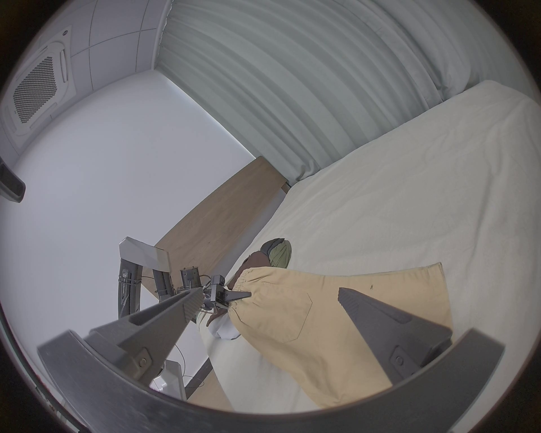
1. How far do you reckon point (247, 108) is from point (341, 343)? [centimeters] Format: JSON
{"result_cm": 157.3}
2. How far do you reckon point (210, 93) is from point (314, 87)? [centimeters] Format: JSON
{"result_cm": 103.5}
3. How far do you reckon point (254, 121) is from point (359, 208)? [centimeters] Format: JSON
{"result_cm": 122.3}
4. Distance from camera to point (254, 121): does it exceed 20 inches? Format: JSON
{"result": true}
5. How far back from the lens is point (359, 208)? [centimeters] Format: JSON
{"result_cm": 46.1}
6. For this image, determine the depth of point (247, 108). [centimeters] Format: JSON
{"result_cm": 114.1}
